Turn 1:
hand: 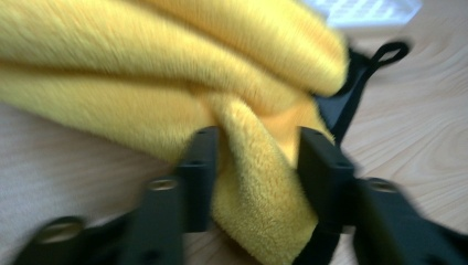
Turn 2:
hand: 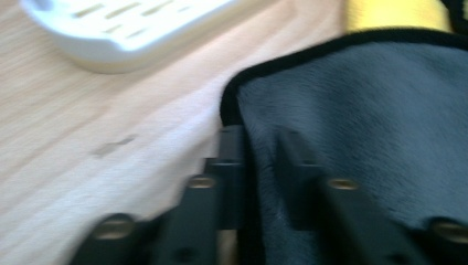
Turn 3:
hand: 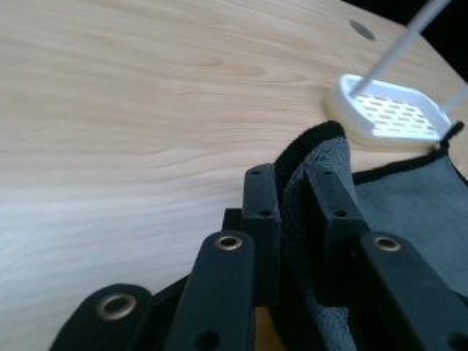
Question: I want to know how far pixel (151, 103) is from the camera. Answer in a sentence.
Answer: Its depth is about 208 mm.

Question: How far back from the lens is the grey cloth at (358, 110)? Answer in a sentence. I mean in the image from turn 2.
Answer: It's roughly 108 mm from the lens.

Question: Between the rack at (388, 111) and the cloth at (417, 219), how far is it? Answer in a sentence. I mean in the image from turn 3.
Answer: I'd say 122 mm.

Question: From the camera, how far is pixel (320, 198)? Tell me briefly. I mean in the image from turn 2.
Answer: About 67 mm from the camera.

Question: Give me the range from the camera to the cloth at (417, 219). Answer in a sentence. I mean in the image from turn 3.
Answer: It's about 253 mm away.

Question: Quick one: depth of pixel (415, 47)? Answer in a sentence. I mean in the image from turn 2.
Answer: That's 138 mm.

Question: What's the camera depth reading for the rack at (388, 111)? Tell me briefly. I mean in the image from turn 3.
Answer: Maybe 322 mm.

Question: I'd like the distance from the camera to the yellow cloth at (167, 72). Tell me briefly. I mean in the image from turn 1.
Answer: Close to 87 mm.

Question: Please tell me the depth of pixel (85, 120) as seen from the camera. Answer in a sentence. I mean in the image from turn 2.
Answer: That's 114 mm.

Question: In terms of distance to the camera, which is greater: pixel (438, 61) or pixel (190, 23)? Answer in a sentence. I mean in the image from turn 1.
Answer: Pixel (438, 61) is farther.

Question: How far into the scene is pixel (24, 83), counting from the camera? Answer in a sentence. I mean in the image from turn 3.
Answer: That's 178 mm.

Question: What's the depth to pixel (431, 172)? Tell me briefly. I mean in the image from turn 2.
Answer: Approximately 99 mm.

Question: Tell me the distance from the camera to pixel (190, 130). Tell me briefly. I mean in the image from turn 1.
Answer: 94 mm from the camera.

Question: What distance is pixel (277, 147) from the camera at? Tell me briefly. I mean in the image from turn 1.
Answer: Roughly 94 mm from the viewpoint.

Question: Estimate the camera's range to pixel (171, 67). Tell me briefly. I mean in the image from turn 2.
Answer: 131 mm, roughly.

